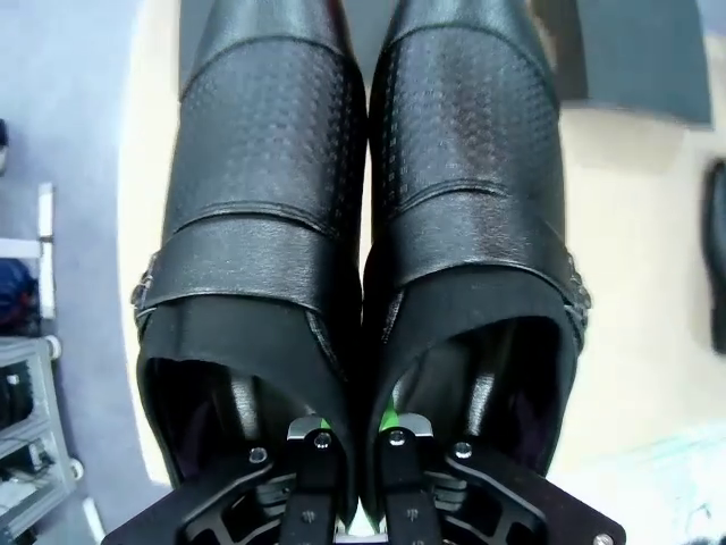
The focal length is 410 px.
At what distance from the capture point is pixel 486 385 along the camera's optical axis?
0.462 feet

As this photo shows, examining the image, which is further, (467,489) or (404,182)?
(404,182)

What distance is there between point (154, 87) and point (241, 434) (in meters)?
0.417

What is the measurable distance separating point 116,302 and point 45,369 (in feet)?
1.231

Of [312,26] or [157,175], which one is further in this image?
[157,175]

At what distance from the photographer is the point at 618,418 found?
418 mm

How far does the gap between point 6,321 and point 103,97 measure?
905mm

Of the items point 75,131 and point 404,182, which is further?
point 75,131

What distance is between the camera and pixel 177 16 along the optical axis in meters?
0.386

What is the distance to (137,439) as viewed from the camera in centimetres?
125.5

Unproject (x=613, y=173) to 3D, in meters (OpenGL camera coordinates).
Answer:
(0.296, 0.124, -0.412)

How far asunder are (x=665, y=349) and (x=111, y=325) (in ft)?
4.957

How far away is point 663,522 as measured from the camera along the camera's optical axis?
0.553 meters

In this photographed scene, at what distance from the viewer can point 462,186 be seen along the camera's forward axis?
126 mm

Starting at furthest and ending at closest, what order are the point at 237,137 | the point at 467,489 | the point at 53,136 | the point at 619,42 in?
the point at 53,136
the point at 619,42
the point at 237,137
the point at 467,489

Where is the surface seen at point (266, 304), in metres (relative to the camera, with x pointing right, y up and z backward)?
(-0.026, -0.007, -0.110)

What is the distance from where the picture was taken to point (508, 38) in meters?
0.136

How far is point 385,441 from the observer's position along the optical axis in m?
0.115

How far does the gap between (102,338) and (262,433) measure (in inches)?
55.94

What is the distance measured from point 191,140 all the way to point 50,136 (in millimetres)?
1649

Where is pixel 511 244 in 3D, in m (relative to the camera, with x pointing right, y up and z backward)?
(0.044, 0.010, -0.116)

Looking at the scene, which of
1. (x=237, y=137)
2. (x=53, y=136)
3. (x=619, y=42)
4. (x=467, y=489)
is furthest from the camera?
(x=53, y=136)

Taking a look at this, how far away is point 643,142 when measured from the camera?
412 mm
